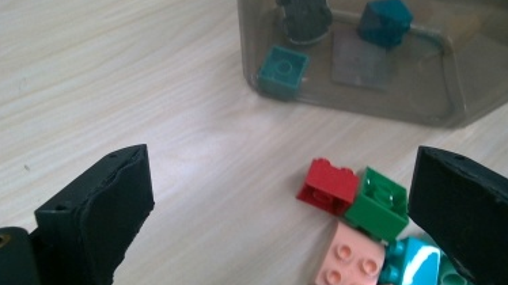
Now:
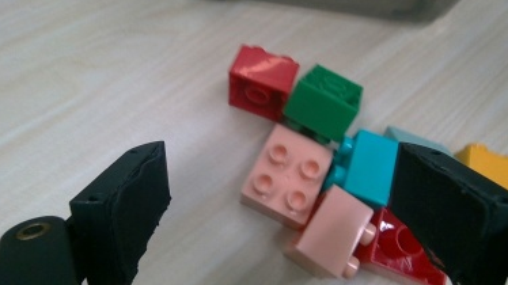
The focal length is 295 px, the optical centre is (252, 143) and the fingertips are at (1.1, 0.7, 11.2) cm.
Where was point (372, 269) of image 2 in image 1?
out of view
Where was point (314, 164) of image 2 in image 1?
[373, 263]
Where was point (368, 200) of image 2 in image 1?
out of view
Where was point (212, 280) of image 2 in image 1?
out of view
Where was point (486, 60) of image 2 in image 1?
out of view
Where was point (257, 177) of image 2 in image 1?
[329, 272]
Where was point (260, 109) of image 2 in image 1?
[322, 205]
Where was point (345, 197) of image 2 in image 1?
out of view
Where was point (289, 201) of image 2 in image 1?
out of view
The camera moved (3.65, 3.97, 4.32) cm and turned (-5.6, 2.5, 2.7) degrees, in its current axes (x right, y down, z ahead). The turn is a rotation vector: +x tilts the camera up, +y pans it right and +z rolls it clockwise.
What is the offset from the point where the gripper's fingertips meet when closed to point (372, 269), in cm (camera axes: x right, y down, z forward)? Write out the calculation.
In image 1: out of view, so can't triangulate
Depth ≈ 13.1 cm
Right of the camera = (x - centre x) * depth / focal length = (372 - 252) * 13.1 / 295 = 5.3 cm
Down from the camera = (y - centre y) * depth / focal length = (269 - 143) * 13.1 / 295 = 5.6 cm
From the fingertips = (right, down, depth) - fingertips = (5.3, 5.6, 13.1) - (1.1, 0.7, 11.2) = (4.2, 4.9, 1.9) cm
If I closed now, would that point be between the fingertips? no
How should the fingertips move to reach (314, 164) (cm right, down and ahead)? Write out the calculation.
In image 1: (373, 263)
Lens distortion: small
With the camera's turn undone = (373, 263) rotated by (5.6, -2.5, -2.7) degrees = (359, 224)
Disparity in y = 224 - 164 = 60 px
Pixels from centre = 224 - 143 = 81 px
Depth = (focal length * move down - pixels from centre * move ahead) / disparity = (295 * 3.97 - 81 * 4.32) / 60 = (1171.15 - 349.92) / 60 = 821.23 / 60 = 13.7 cm
Right of the camera = (x - centre x) * depth / focal length = (314 - 252) * 13.7 / 295 = 2.9 cm
Down from the camera = (y - centre y) * depth / focal length = (164 - 143) * 13.7 / 295 = 1.0 cm
From the fingertips = (right, down, depth) - fingertips = (2.9, 1.0, 13.7) - (1.1, 0.7, 11.2) = (1.8, 0.3, 2.5) cm
If I closed now, would that point be between the fingertips? no
